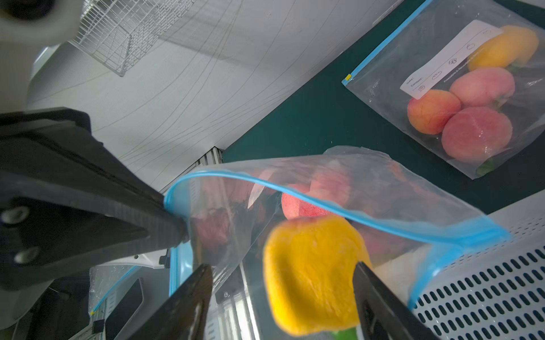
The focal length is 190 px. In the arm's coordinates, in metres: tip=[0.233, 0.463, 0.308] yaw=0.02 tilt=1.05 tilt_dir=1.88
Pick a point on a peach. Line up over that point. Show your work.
Peach: pixel (312, 274)
Going straight down, the gripper lands at: (294, 276)
Offset right in the picture ≈ 0.010 m
Offset up in the picture ≈ 0.001 m
Picture right, in the arm's axes = (cos(yaw), sin(yaw)) = (cos(0.02), sin(0.02)) = (1.000, 0.020)
Picture up, in the arm's axes = (-sin(yaw), cos(yaw)) = (-0.020, 1.000)
Move = offset right * picture right + offset up * picture up = 0.010 * (1.000, 0.020) + 0.001 * (-0.020, 1.000) = (0.010, 0.001) m
Target = tip + move = (0.233, 0.463) + (0.010, 0.001) = (0.243, 0.464) m
Length of the move = sqrt(0.010^2 + 0.001^2) = 0.010 m
Lined up already (within 0.02 m)? 0.010 < 0.02, so yes
